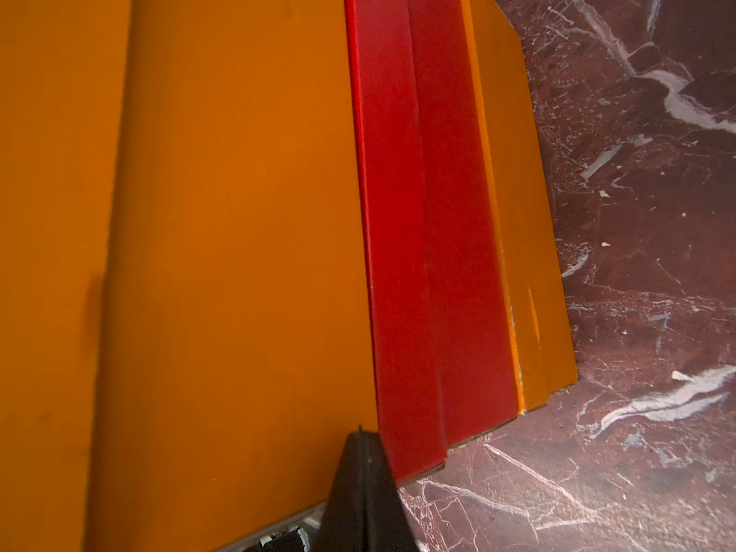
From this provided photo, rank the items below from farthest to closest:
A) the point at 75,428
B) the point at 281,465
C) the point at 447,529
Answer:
the point at 447,529, the point at 281,465, the point at 75,428

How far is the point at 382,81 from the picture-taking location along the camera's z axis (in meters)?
0.149

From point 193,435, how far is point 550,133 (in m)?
0.358

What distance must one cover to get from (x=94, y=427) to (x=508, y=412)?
18.9cm

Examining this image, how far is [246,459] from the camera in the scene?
8.1cm

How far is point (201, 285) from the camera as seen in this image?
7.9cm

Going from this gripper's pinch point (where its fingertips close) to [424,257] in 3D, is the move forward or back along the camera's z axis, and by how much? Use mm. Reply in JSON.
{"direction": "forward", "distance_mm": 55}

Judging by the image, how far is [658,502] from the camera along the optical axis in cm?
23.0

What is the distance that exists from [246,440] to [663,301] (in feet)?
0.974

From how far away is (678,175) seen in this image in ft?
0.773

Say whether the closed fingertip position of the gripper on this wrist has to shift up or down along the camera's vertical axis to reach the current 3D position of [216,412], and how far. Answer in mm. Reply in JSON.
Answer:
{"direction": "up", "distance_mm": 17}

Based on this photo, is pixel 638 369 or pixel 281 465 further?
pixel 638 369

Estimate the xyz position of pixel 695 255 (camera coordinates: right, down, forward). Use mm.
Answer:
(233, -14, 226)

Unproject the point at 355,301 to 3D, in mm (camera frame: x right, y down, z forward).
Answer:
(-5, 9, 116)

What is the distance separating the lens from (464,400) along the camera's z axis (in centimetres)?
15.4

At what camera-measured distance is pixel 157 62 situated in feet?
0.261

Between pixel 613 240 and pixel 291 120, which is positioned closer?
pixel 291 120

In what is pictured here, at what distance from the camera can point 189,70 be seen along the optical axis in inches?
3.36

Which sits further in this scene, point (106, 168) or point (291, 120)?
point (291, 120)

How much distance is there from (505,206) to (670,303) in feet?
0.458

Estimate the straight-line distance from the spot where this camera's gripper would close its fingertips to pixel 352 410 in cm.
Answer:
1.2

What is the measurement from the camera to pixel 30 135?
6.1 centimetres

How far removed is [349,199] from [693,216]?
10.40 inches

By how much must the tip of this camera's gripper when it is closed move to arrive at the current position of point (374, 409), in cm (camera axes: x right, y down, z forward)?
(0.4, -0.5, 1.6)

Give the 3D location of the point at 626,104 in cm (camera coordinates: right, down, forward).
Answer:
(21.5, -13.4, 26.2)

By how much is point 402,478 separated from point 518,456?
245mm

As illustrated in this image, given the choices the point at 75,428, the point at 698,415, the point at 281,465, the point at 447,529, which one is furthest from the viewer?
the point at 447,529
